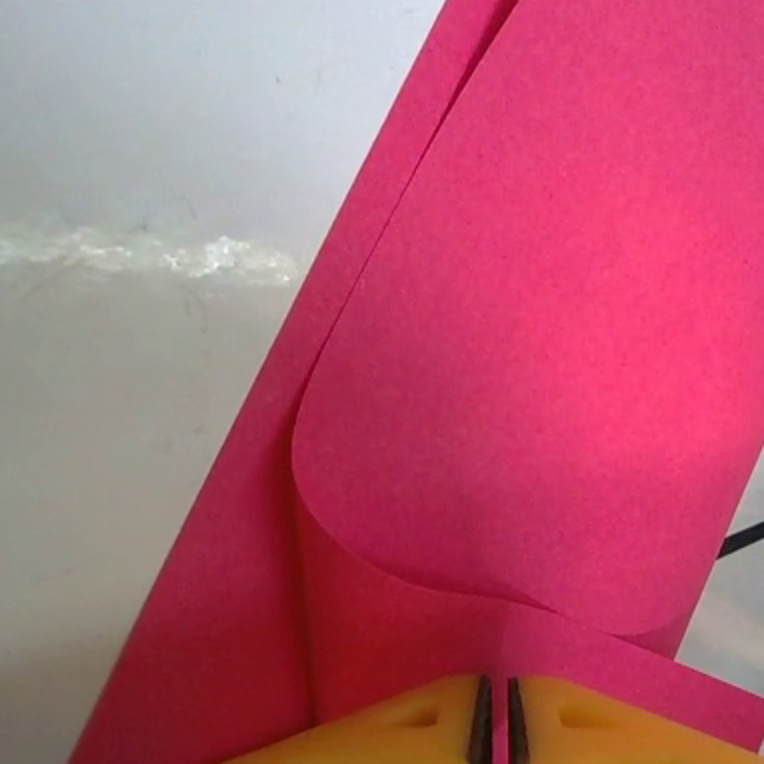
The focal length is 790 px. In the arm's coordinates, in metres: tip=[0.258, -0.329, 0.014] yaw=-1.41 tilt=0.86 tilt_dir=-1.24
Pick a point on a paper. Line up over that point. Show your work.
Paper: at (613, 299)
Where the gripper would land: (469, 692)
Offset right in the picture ≈ 0.025 m
Offset up in the picture ≈ 0.046 m
Picture right, in the arm's axes = (cos(yaw), sin(yaw)) = (cos(-1.41), sin(-1.41)) = (0.160, -0.987)
Picture up, in the arm's axes = (-sin(yaw), cos(yaw)) = (0.987, 0.160)
Move = offset right · picture right + offset up · picture up = 0.025 · (0.160, -0.987) + 0.046 · (0.987, 0.160) = (0.049, -0.017) m
Goal = tip + move = (0.258, -0.329) + (0.049, -0.017) = (0.307, -0.346) m
Length of the move = √(0.049² + (-0.017)²) = 0.052 m
Already lined up (within 0.02 m)? 0.052 ≥ 0.02, so no
